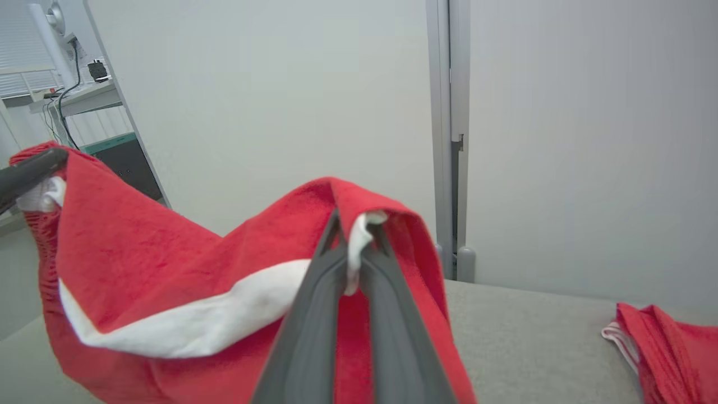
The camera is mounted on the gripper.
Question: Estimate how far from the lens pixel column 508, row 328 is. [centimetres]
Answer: 28.9 centimetres.

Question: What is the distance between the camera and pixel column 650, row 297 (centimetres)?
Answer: 50.4 centimetres.

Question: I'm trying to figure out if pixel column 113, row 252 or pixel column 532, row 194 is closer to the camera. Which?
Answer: Pixel column 113, row 252.

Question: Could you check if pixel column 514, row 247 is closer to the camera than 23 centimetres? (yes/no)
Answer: No.

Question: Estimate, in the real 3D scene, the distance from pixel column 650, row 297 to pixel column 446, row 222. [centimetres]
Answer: 41.3 centimetres.

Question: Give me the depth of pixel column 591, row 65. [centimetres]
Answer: 40.8 centimetres.

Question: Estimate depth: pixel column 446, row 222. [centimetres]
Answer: 62.2 centimetres.

